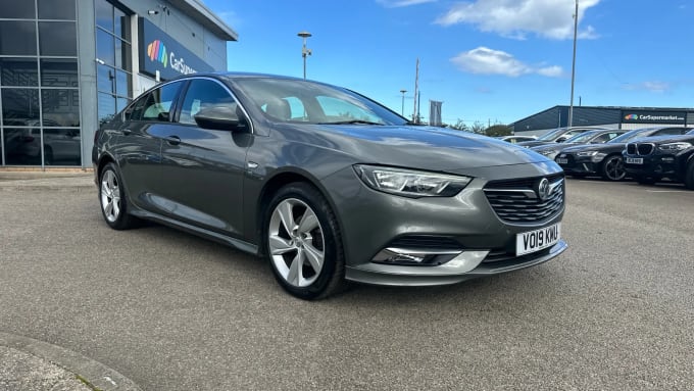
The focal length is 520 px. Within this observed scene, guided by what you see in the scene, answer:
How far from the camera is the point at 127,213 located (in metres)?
5.15

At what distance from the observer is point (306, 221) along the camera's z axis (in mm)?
3119

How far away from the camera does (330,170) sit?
2.96 metres

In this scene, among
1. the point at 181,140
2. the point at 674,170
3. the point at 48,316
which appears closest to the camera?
the point at 48,316

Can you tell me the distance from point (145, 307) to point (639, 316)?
293 centimetres

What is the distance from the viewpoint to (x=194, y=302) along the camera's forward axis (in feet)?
10.6

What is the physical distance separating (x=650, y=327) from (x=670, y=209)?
17.7 feet

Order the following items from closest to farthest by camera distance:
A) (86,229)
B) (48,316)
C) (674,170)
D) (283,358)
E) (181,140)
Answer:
(283,358), (48,316), (181,140), (86,229), (674,170)

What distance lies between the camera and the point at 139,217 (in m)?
4.99

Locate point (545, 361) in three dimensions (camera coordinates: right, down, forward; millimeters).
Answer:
(943, 790, 2451)

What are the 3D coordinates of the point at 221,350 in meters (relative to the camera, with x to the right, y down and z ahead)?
(-0.62, 0.77, 2.55)

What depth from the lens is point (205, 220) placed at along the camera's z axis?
3902 millimetres

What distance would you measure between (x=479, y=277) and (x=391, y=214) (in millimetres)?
612

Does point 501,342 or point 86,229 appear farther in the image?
point 86,229

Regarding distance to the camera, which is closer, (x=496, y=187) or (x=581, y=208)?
(x=496, y=187)

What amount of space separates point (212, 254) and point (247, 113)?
1396 millimetres

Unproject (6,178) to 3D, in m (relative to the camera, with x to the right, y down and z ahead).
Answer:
(-7.97, -0.41, 12.09)

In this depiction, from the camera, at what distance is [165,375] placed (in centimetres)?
230

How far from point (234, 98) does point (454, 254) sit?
2.02 metres

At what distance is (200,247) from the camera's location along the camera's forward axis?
4.64m

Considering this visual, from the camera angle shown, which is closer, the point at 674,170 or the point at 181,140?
the point at 181,140

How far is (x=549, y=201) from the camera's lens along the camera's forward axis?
3217 millimetres

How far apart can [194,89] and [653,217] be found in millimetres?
5831
